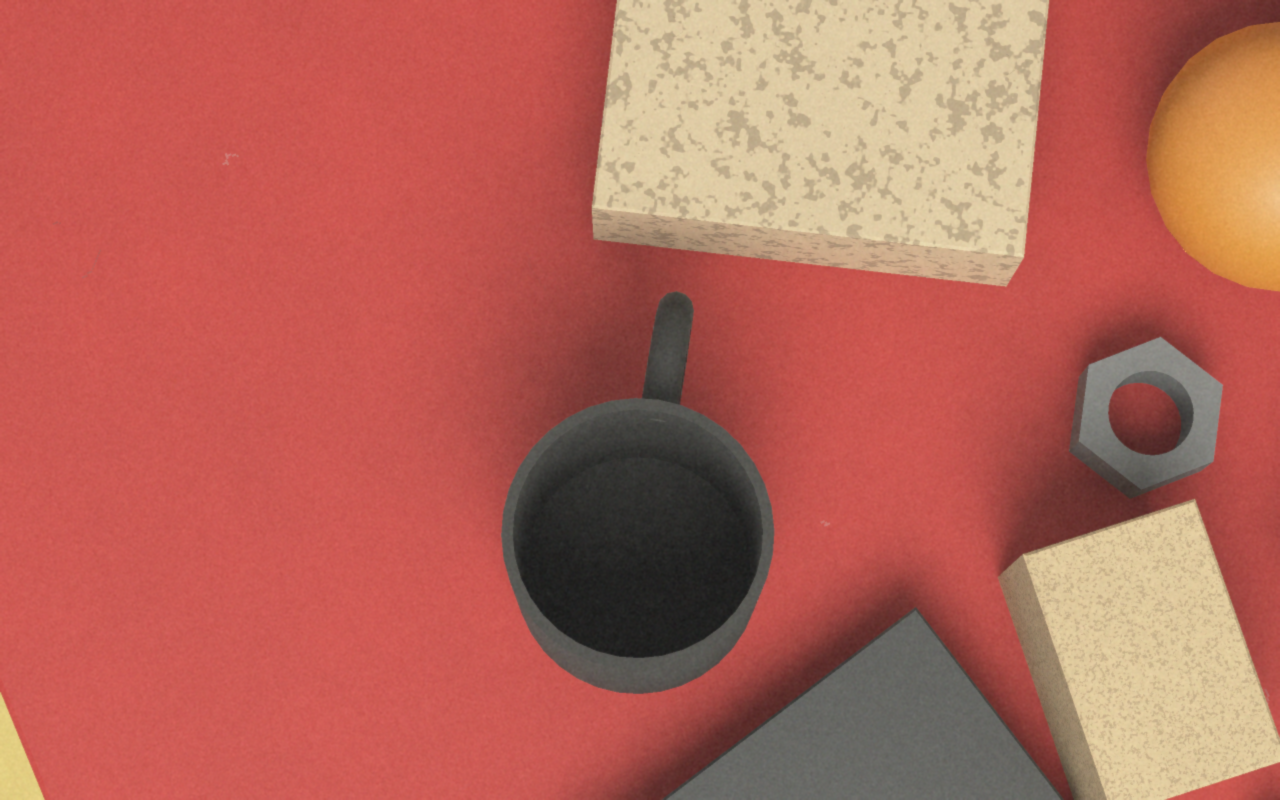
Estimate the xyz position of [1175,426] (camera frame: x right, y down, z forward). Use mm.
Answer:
(156, 8, 896)

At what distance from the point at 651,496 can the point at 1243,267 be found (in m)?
0.179

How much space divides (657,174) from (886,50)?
7.4 centimetres

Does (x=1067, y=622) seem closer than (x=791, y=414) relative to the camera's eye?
Yes

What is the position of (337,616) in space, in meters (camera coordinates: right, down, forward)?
(-0.087, 0.062, 0.886)

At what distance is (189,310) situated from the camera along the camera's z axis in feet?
2.956

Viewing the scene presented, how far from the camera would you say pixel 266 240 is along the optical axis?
90.4cm

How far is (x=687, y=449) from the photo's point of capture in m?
0.853

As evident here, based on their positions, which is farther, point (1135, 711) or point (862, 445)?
point (862, 445)

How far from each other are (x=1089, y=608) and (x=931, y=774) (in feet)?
0.223

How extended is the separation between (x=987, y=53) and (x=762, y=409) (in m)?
0.121

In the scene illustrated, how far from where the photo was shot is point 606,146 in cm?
86.6

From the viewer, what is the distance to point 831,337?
900 millimetres

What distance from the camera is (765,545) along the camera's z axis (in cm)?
79.9

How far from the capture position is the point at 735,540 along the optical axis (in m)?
0.886

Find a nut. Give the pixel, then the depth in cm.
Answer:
[1167, 377], 88.1 cm

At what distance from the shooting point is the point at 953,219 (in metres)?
0.862
